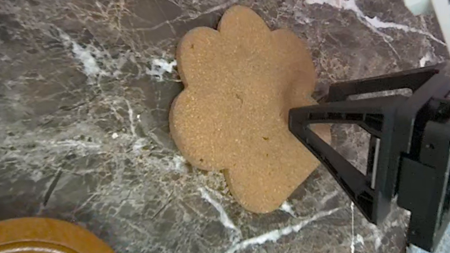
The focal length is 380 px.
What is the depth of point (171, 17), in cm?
24.3
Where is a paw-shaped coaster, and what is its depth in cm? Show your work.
Pixel: (238, 108)
Edges: (240, 5), (245, 209)
Apparent span = √((245 − 240)² + (209 − 5)²) = 204 px
Physical span ≈ 12.4 cm
Distance from the camera = focal length × physical span / apparent span = 380 × 12.4 / 204 = 23.1 cm
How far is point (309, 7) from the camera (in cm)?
30.5
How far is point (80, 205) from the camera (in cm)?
19.8
